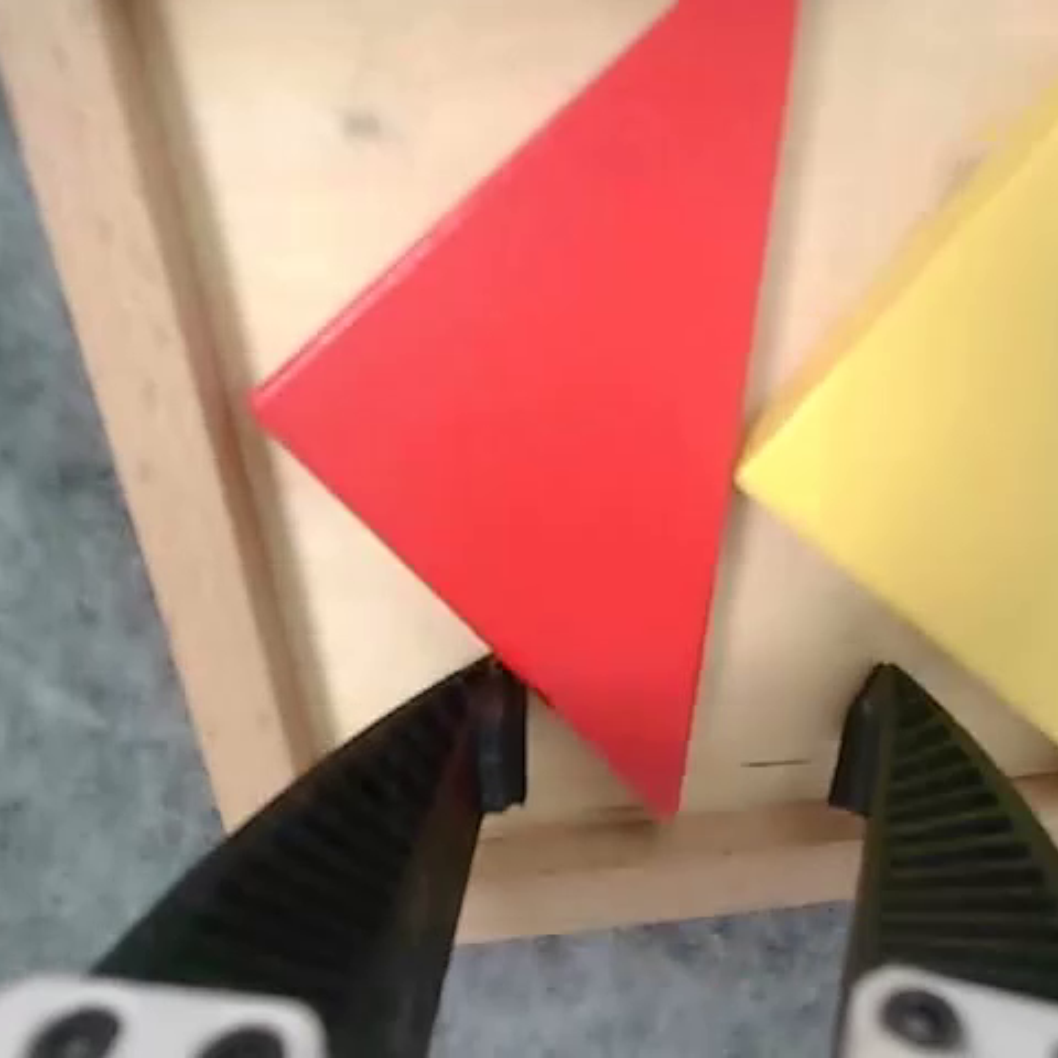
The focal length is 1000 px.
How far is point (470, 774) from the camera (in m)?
0.111
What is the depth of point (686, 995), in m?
0.148
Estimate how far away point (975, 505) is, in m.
0.120
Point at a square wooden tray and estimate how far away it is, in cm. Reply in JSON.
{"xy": [87, 333], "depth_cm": 10.4}
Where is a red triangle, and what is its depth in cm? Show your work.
Location: (552, 441)
Opposite edges: (306, 346), (738, 407)
Apparent size = √((738 - 306)² + (407 - 346)²) = 436 px
Physical size ≈ 4.8 cm
Distance from the camera = focal length × physical size / apparent size = 1000 × 4.8 / 436 = 11.0 cm
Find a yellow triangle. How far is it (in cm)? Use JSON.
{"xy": [1015, 441], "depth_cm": 11.7}
